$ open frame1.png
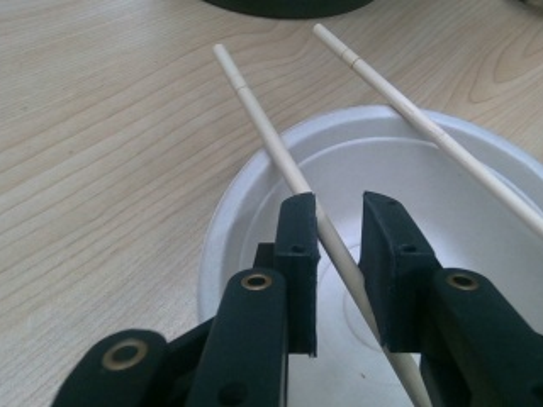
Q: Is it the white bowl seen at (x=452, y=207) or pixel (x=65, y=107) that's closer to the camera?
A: white bowl seen at (x=452, y=207)
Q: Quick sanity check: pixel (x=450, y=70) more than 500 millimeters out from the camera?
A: No.
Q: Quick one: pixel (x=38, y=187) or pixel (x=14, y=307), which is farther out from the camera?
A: pixel (x=38, y=187)
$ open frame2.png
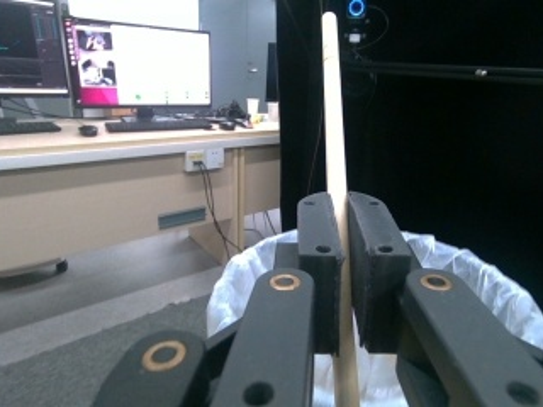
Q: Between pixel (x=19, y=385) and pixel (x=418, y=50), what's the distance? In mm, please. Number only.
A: 1698
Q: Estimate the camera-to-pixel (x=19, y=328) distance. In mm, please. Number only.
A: 1510
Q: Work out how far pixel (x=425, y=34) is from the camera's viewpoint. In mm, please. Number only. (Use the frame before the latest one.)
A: 234
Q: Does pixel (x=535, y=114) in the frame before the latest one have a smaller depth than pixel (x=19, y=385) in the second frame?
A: Yes.
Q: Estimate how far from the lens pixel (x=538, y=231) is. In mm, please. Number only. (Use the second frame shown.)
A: 974
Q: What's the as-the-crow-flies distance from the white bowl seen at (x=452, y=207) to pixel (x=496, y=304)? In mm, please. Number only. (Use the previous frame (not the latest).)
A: 92
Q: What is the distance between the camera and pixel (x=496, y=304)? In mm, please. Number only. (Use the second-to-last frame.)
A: 59
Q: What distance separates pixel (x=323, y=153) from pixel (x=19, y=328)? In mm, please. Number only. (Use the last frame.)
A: 1375
